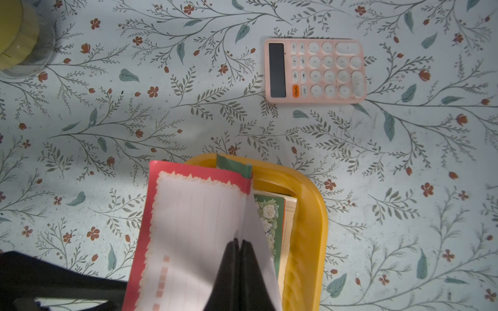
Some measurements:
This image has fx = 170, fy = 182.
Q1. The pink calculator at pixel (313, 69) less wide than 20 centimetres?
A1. yep

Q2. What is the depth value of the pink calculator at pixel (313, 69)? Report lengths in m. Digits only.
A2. 0.244

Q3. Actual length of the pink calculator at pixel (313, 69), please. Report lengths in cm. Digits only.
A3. 14.1

